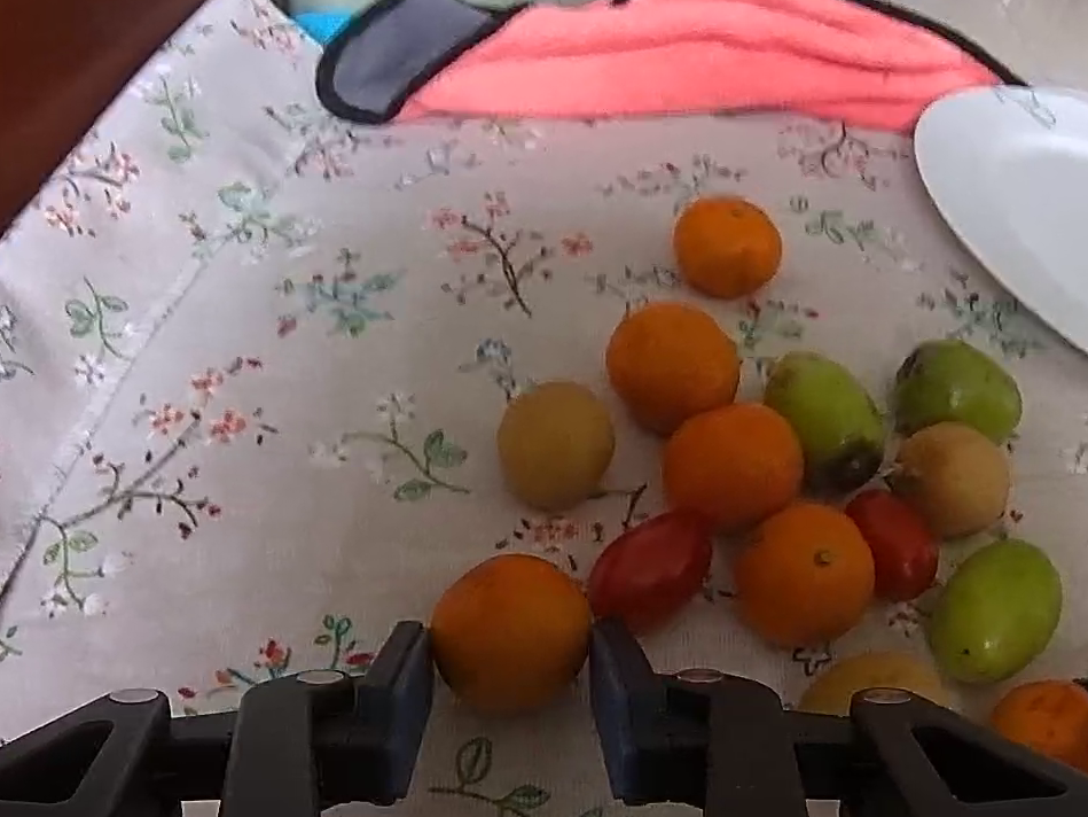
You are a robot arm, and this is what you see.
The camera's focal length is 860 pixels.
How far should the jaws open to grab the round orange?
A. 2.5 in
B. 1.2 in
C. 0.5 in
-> B
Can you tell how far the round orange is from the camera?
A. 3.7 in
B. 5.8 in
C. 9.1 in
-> B
